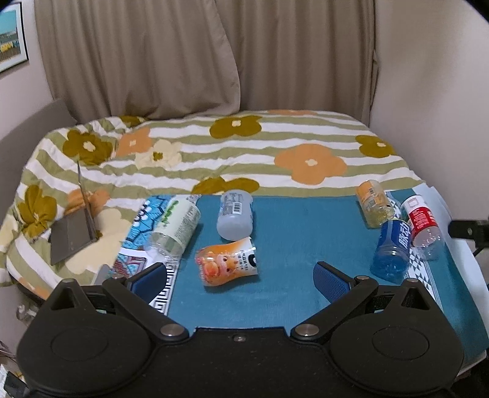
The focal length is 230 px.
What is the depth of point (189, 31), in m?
0.957
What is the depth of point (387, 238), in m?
0.310
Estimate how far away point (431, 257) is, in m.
0.316
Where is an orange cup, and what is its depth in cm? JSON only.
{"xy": [227, 264], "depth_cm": 31.1}
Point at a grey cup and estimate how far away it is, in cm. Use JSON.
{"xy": [235, 218], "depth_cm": 36.7}
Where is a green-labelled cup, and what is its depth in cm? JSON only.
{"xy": [176, 226], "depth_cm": 36.1}
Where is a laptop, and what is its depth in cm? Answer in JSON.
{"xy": [74, 226], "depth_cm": 71.5}
